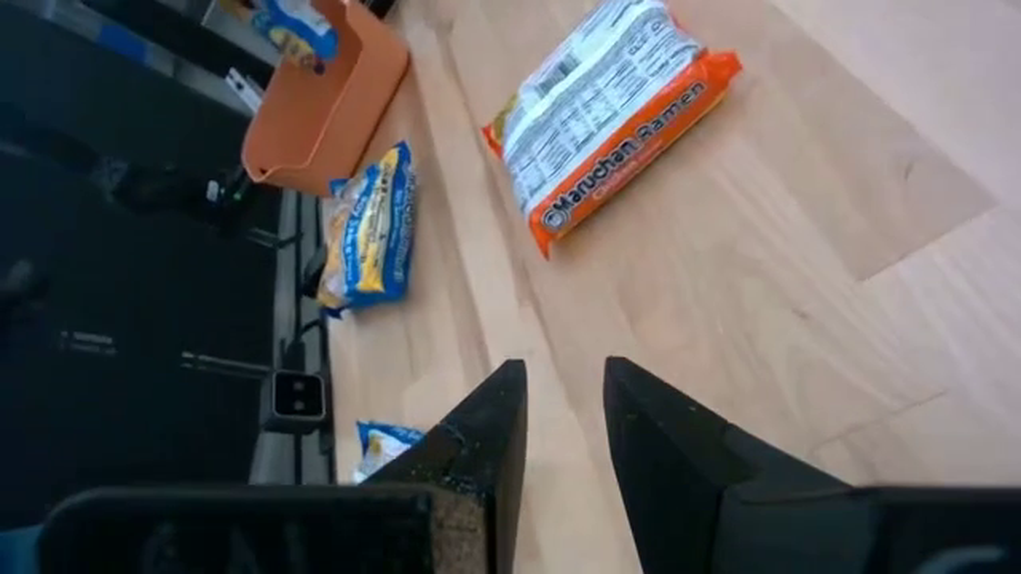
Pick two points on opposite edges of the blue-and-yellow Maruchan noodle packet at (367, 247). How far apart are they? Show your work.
Real size ≈ 12.6 cm
Endpoints: (361, 306), (377, 162)
Apparent size = √((377 − 361)² + (306 − 162)²) = 145 px
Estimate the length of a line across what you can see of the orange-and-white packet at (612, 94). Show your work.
Real size ≈ 11.8 cm
Endpoints: (514, 184), (683, 31)
Apparent size = √((683 − 514)² + (184 − 31)²) = 228 px
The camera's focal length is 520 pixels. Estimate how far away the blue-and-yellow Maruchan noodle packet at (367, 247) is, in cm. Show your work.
Distance = focal length × real size / apparent size = 520 × 12.6 / 145 = 45.2 cm
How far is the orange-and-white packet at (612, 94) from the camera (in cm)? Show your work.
Distance = focal length × real size / apparent size = 520 × 11.8 / 228 = 26.9 cm
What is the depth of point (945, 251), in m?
0.180
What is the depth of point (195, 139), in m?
2.915
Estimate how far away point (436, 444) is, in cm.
6.7
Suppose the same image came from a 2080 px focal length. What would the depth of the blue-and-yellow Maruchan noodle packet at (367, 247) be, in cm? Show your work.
Distance = focal length × real size / apparent size = 2080 × 12.6 / 145 = 180.7 cm
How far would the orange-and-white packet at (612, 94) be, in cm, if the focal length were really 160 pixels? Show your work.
Distance = focal length × real size / apparent size = 160 × 11.8 / 228 = 8.3 cm
